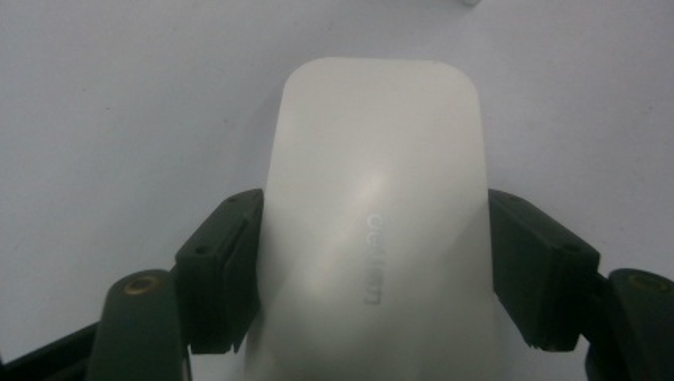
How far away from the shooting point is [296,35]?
0.15m

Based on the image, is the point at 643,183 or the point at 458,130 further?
the point at 643,183

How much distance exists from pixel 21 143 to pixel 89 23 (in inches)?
2.42

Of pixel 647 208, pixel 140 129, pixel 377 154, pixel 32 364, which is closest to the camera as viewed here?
pixel 32 364

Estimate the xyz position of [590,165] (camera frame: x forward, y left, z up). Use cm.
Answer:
(12.5, -9.2, 0.9)

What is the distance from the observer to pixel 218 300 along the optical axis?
0.222ft

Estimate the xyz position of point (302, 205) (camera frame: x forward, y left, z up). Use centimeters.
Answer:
(8.7, 0.9, -0.4)

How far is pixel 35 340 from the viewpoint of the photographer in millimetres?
120

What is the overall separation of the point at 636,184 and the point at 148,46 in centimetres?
20.2

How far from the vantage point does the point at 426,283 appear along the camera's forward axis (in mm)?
82

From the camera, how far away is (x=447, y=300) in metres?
0.08

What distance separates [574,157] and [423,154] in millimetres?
73

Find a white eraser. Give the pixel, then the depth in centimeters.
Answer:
[374,159], 9.0 centimeters

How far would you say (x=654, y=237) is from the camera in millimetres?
117

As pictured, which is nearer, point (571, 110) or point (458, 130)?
point (458, 130)

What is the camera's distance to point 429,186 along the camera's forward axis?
0.09 meters

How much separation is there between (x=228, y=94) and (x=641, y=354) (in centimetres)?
14.3

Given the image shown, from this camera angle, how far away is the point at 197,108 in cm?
14.1
